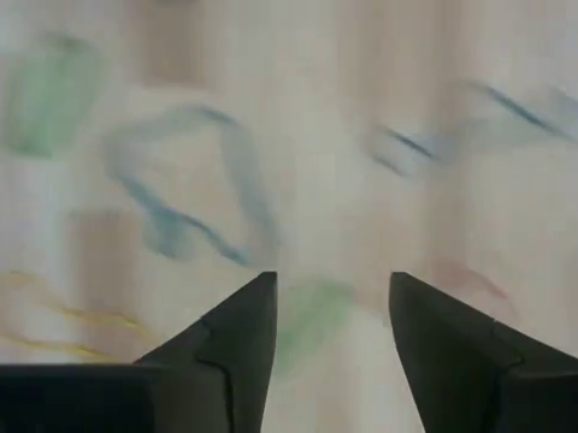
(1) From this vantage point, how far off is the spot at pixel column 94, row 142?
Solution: Approximately 10 inches.
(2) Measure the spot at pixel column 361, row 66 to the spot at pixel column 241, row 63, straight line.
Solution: Roughly 3 inches in a straight line.
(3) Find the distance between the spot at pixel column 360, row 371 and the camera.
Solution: 10 inches.
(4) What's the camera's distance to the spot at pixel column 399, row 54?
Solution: I'd estimate 10 inches.
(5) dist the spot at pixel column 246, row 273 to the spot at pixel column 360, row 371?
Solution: Roughly 4 inches in a straight line.
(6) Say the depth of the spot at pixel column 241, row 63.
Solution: 10 inches from the camera.
